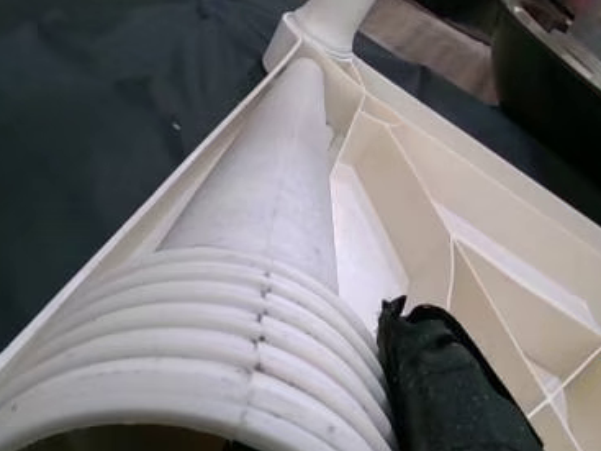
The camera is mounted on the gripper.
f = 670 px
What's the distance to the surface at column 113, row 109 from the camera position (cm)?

30.8

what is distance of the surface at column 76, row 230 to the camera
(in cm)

23.8

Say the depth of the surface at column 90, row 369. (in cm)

6.0

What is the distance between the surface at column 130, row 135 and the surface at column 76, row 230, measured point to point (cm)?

7.6

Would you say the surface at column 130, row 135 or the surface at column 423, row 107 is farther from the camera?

surface at column 423, row 107

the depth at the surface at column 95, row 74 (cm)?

32.0

